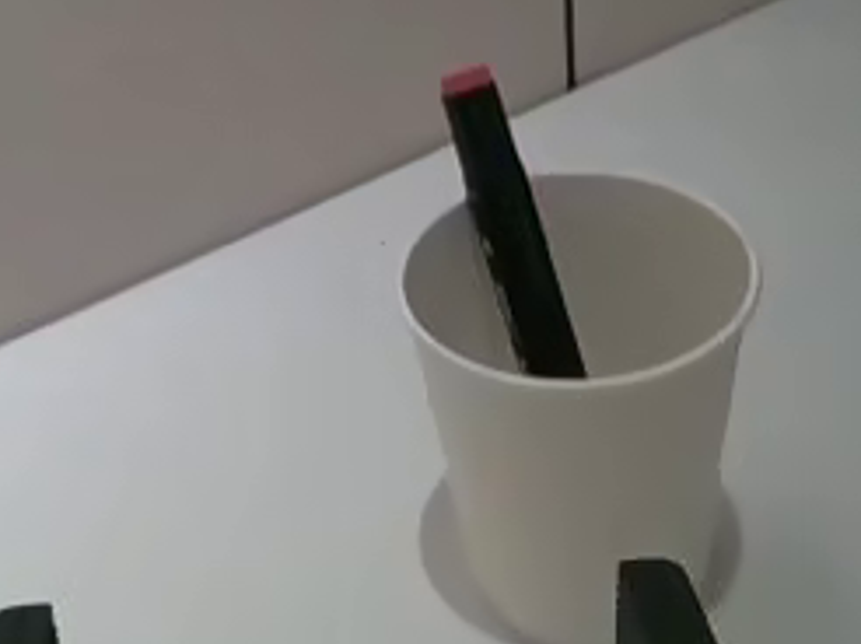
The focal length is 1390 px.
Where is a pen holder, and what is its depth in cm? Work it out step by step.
Pixel: (572, 477)
Edge pixels: (435, 414), (726, 414)
Apparent size = 726 - 435 = 291 px
True size: about 6.9 cm
Depth = focal length * true size / apparent size = 1390 * 6.9 / 291 = 33.0 cm
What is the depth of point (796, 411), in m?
0.45
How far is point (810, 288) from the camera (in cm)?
50.0
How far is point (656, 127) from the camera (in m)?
0.60
